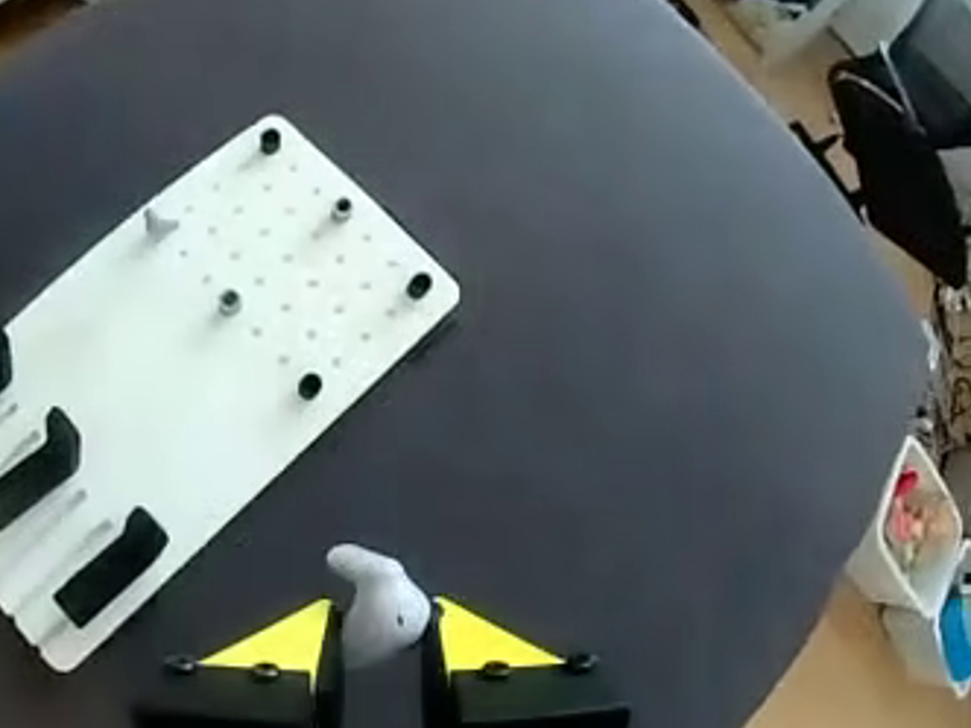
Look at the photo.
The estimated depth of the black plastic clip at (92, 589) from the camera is 24.6 cm.
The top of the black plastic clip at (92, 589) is 4.1 cm above the work surface.
